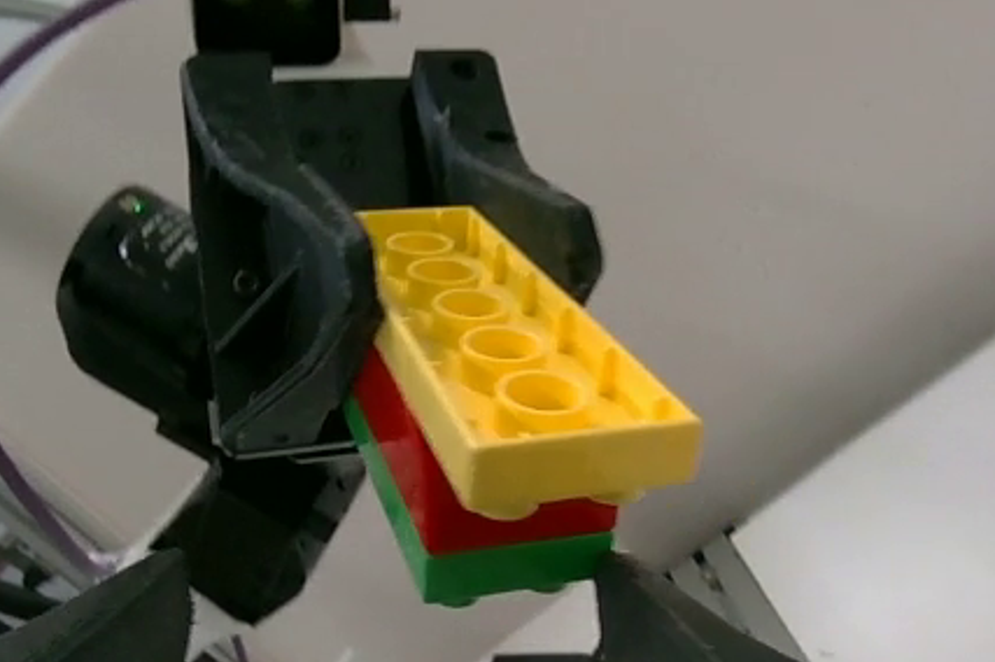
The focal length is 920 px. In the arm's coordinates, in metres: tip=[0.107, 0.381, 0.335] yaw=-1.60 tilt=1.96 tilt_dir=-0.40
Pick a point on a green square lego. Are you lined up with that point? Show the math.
Green square lego: at (448, 581)
Going straight down, the gripper lands: below the picture
Error right in the picture ≈ 0.010 m
Error up in the picture ≈ -0.011 m, after correcting for the viewing angle (in raw pixels, the point is above the landing spot)
Picture right, in the arm's axes = (cos(yaw), sin(yaw)) = (cos(-1.60), sin(-1.60)) = (-0.029, -1.000)
Picture up, in the arm's axes = (-sin(yaw), cos(yaw)) = (1.000, -0.029)
Move = error right × picture right + error up × picture up = 0.010 × (-0.029, -1.000) + (-0.011) × (1.000, -0.029) = (-0.011, -0.010) m
Goal = tip + move = (0.107, 0.381) + (-0.011, -0.010) = (0.096, 0.371) m
Distance to move = √((-0.011)² + (-0.010)²) = 0.015 m
Lined up (within 0.02 m)? 0.015 < 0.02, so yes
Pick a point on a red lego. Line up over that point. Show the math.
Red lego: at (448, 530)
Going straight down, the gripper lands: below the picture
Error right in the picture ≈ 0.016 m
Error up in the picture ≈ -0.013 m, after correcting for the viewing angle (in raw pixels, the point is above the landing spot)
Picture right, in the arm's axes = (cos(yaw), sin(yaw)) = (cos(-1.60), sin(-1.60)) = (-0.029, -1.000)
Picture up, in the arm's axes = (-sin(yaw), cos(yaw)) = (1.000, -0.029)
Move = error right × picture right + error up × picture up = 0.016 × (-0.029, -1.000) + (-0.013) × (1.000, -0.029) = (-0.013, -0.016) m
Goal = tip + move = (0.107, 0.381) + (-0.013, -0.016) = (0.094, 0.365) m
Distance to move = √((-0.013)² + (-0.016)²) = 0.021 m
Lined up already (within 0.02 m)? 0.021 ≥ 0.02, so no
